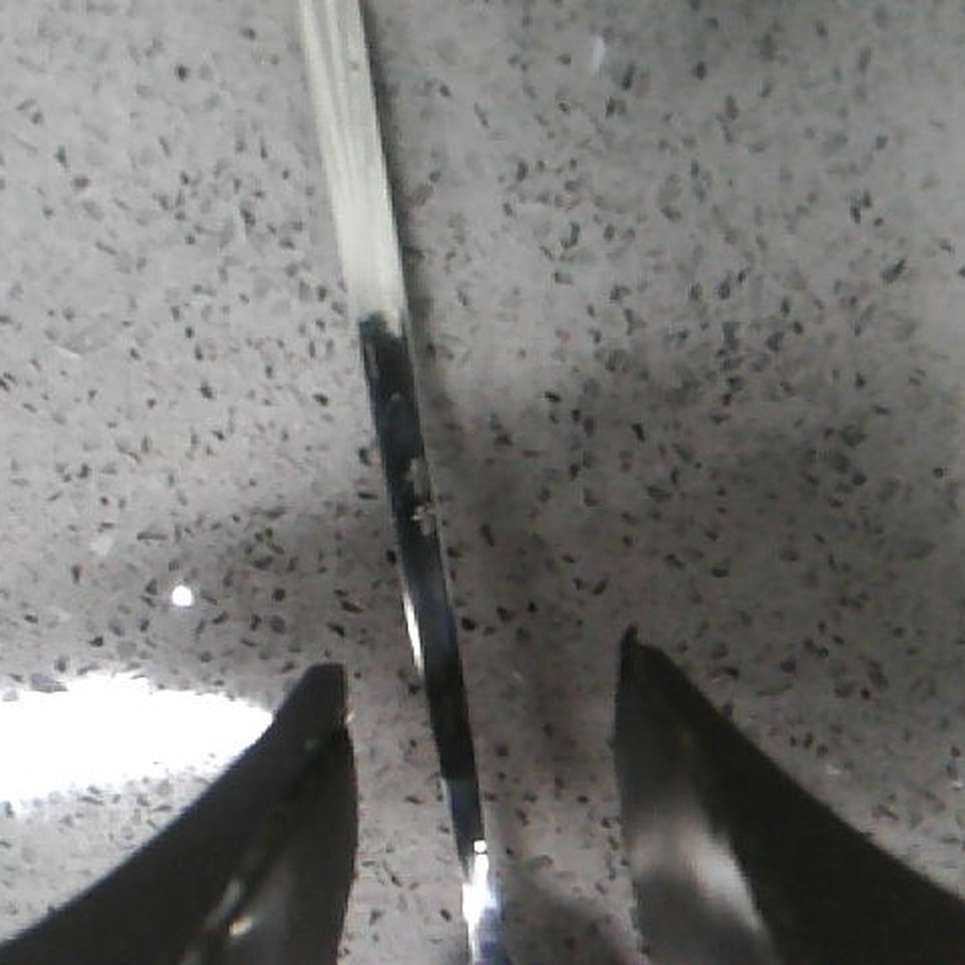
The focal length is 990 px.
**Question:** What's the lateral misalignment of the slim metal handle at (384, 403) relative to the jaws? Use metres.
**Answer:** 0.015 left

**Question:** How far does the hand have to reach forward to get level with the slim metal handle at (384, 403)? Use metres. Just the number.
**Answer:** 0.037

**Question:** need the TCP aimed at the slim metal handle at (384, 403), camera frame up or down?
**Answer:** up

